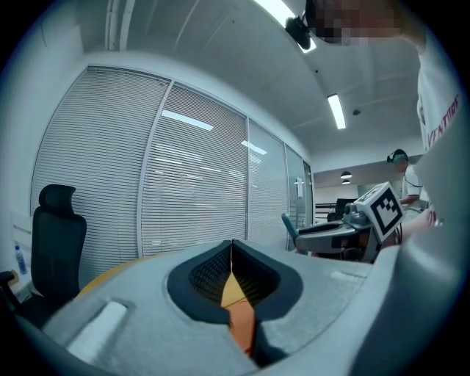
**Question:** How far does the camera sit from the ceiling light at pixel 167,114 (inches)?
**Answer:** 33.7

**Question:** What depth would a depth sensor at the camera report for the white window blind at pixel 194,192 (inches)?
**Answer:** 38.7

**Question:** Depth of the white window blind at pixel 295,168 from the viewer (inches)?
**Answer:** 96.1

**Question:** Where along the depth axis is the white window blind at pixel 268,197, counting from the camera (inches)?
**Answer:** 64.7

